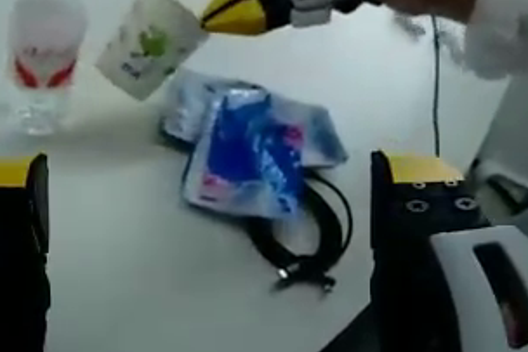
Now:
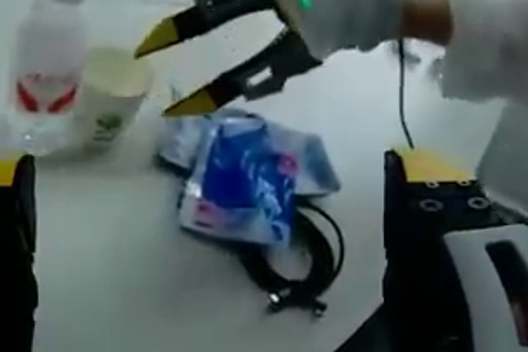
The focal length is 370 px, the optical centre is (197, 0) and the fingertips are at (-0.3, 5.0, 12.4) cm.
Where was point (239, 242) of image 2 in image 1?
[246, 216]
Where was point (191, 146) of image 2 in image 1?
[195, 119]
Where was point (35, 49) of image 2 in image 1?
[31, 23]
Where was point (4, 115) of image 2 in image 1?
[3, 93]
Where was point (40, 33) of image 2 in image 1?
[36, 6]
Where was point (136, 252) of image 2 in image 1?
[141, 228]
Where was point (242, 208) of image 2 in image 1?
[248, 182]
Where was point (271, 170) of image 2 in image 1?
[277, 142]
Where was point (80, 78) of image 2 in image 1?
[78, 52]
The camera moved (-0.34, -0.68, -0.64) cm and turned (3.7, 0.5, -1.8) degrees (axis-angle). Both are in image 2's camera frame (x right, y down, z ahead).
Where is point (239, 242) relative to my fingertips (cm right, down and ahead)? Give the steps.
In image 1: (246, 216)
Lens distortion: too large to triangulate
Estimated depth ~ 28.4 cm
Right of the camera ~ 3.9 cm
Down from the camera ~ 22.2 cm
Offset = (right, down, depth) - fingertips = (3.9, 22.2, 28.4) - (-0.3, 5.0, 12.4) = (4.2, 17.2, 16.0) cm
Would closing now pinch that exact spot? no
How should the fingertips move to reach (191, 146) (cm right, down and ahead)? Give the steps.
In image 1: (195, 119)
Lens distortion: small
With the camera's turn undone = (195, 119) rotated by (-3.7, -0.5, 1.8) degrees = (187, 146)
Shift in x = 187 - 191 = -4 px, too small to triangulate
Estimated depth ~ 36.5 cm
Right of the camera ~ -0.6 cm
Down from the camera ~ 15.3 cm
Offset = (right, down, depth) - fingertips = (-0.6, 15.3, 36.5) - (-0.3, 5.0, 12.4) = (-0.3, 10.3, 24.1) cm
Would closing now pinch that exact spot? no
